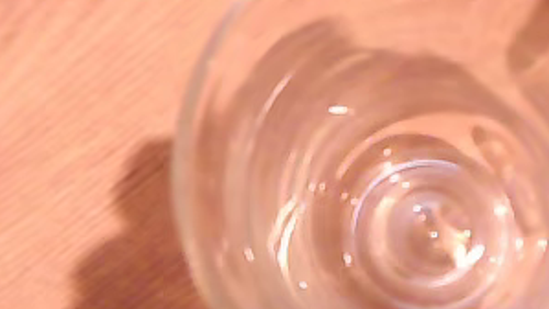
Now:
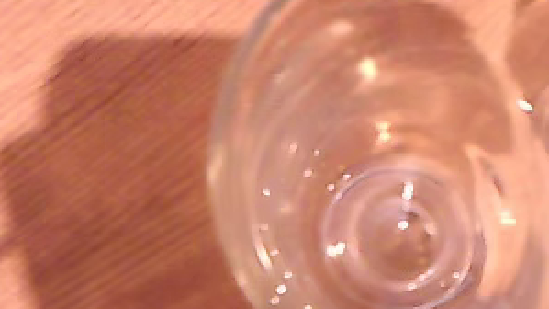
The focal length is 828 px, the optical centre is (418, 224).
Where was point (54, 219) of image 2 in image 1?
[115, 269]
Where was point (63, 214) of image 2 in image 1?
[123, 264]
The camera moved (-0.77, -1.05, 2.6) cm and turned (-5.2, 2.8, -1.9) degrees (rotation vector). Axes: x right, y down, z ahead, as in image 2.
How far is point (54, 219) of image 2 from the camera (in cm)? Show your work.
Match in image 1: (115, 269)
Lens distortion: small
Without the rotation = (115, 269) rotated by (5.2, -2.8, 1.9) degrees = (68, 183)
Parallax in y = 183 - 219 = -36 px
Pixels from centre = 183 - 224 = -41 px
Depth = (focal length * move down - pixels from centre * move ahead) / parallax = (828 * (-1.05) - (-41) * 2.6) / (-36) = (-869.4 - (-106.6)) / (-36) = -762.8 / (-36) = 21.2 cm
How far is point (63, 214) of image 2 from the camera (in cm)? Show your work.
Match in image 1: (123, 264)
Lens distortion: small
Without the rotation = (123, 264) rotated by (5.2, -2.8, 1.9) degrees = (77, 178)
Parallax in y = 178 - 214 = -36 px
Pixels from centre = 178 - 224 = -46 px
Depth = (focal length * move down - pixels from centre * move ahead) / parallax = (828 * (-1.05) - (-46) * 2.6) / (-36) = (-869.4 - (-119.6)) / (-36) = -749.8 / (-36) = 20.8 cm
